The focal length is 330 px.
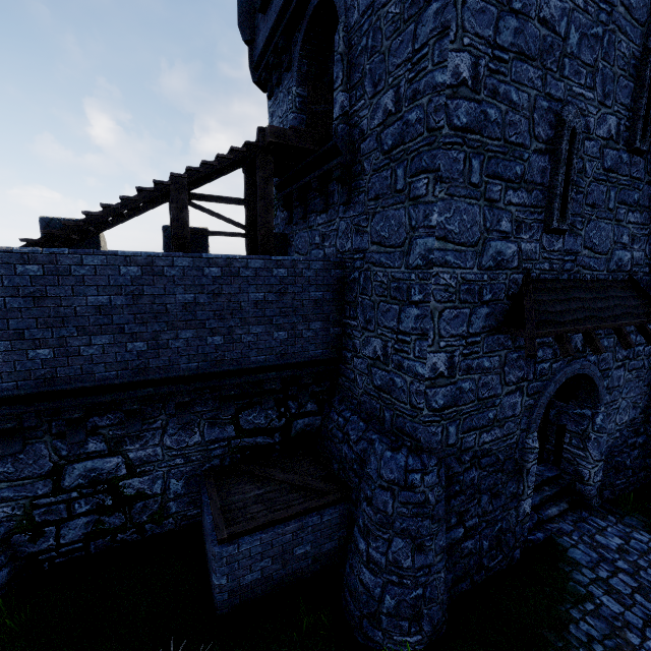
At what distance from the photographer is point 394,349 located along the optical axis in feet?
22.0

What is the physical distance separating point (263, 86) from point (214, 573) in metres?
16.0

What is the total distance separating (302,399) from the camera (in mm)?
8766

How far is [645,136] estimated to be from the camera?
7770mm

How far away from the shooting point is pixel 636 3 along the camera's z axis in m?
6.98

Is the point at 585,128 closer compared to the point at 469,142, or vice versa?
the point at 469,142

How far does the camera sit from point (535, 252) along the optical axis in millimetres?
6797

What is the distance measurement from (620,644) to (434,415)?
494 cm

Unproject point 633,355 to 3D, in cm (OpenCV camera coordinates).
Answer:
(904, 88, 956)

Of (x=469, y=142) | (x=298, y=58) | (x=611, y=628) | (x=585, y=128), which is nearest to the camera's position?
(x=469, y=142)

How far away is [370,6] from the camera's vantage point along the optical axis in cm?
673

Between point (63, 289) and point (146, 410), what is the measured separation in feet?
9.84

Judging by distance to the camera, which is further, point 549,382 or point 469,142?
point 549,382

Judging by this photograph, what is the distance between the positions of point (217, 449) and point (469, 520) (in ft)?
19.5

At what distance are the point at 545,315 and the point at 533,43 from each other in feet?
16.3

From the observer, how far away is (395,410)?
268 inches

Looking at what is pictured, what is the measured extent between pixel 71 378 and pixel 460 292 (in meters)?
7.46

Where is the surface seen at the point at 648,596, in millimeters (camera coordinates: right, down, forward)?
(6569, 5514, 6621)

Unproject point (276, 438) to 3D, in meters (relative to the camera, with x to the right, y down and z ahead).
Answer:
(-1.34, 3.07, 8.81)

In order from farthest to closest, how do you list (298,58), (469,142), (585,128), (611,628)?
(298,58) → (585,128) → (611,628) → (469,142)

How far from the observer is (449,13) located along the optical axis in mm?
5137

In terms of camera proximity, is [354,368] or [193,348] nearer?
[193,348]

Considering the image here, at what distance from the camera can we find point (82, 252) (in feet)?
19.4
